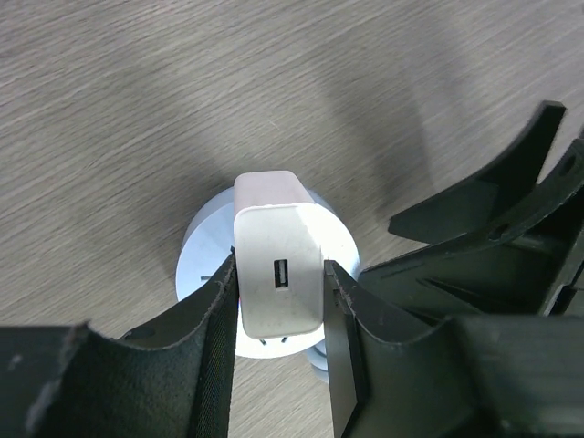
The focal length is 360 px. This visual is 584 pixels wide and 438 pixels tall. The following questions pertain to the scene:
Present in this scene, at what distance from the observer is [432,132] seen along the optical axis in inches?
10.90

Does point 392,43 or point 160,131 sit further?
point 392,43

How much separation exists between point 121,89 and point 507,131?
301 millimetres

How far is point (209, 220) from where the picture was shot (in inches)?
7.39

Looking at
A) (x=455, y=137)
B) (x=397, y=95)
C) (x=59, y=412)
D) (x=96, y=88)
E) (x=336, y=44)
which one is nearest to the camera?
(x=59, y=412)

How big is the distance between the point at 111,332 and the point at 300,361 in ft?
0.43

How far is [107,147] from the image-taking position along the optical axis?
0.20 meters

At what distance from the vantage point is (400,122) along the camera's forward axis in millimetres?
264

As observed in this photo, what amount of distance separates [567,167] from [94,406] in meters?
0.15

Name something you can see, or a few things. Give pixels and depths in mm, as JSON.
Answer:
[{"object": "round socket", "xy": [203, 245], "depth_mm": 191}, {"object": "white plug", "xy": [273, 219], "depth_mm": 126}]

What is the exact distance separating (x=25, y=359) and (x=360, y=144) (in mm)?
243

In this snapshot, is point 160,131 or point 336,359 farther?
point 160,131

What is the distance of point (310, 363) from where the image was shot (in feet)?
0.87

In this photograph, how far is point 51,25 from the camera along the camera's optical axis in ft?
0.59

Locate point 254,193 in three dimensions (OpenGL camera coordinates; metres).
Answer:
(-0.015, 0.010, -0.136)

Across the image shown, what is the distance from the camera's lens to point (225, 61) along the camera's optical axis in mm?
212

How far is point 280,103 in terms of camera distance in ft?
0.75

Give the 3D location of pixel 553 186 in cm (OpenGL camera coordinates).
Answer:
(9.3, 1.2, -12.7)
